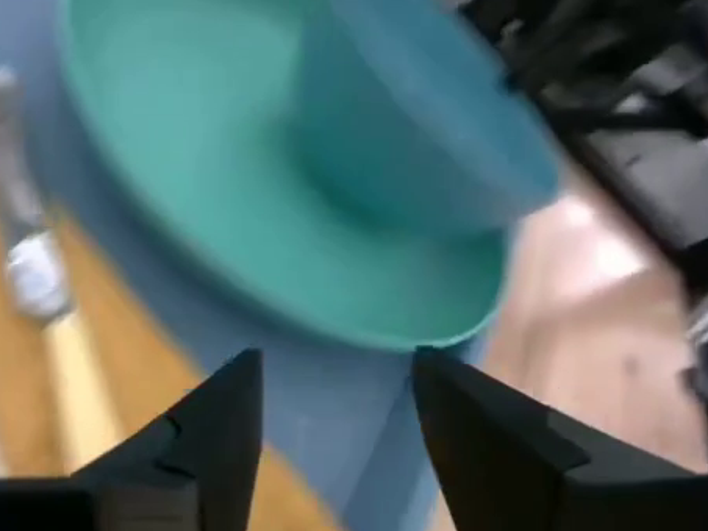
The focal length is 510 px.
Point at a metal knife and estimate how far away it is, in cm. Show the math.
Pixel: (89, 425)
Endpoints: (9, 277), (61, 261)
Apparent size = √((61 - 9)² + (277 - 261)²) = 54 px
True size ≈ 1.6 cm
Depth = focal length × true size / apparent size = 510 × 1.6 / 54 = 15.1 cm
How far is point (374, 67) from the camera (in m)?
0.21
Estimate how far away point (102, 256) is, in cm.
19.2
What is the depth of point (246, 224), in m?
0.24
